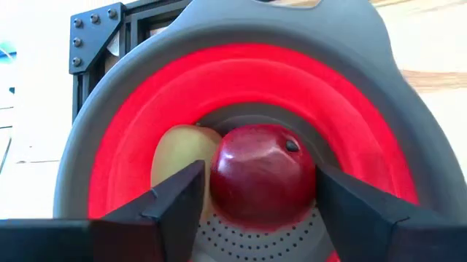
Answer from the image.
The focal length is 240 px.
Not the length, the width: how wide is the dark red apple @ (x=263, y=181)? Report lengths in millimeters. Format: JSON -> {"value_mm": 43}
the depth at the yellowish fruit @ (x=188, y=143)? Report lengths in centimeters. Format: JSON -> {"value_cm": 16.1}
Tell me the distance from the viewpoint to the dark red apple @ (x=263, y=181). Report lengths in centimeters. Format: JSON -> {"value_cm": 9.6}
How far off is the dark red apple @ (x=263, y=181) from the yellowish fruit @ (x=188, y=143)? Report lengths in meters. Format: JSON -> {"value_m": 0.079}
